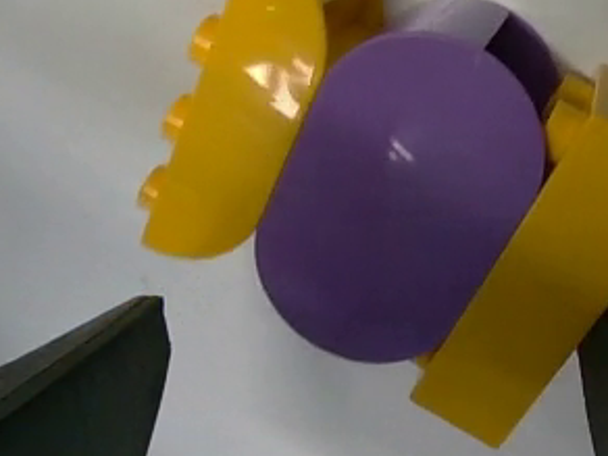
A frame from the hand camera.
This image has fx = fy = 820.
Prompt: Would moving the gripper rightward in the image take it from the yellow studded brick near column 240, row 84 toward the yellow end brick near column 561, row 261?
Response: Yes

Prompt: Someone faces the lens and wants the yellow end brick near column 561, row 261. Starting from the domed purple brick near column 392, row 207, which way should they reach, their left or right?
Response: Left

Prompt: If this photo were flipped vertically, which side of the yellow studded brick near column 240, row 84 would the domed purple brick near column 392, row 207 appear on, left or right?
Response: Right

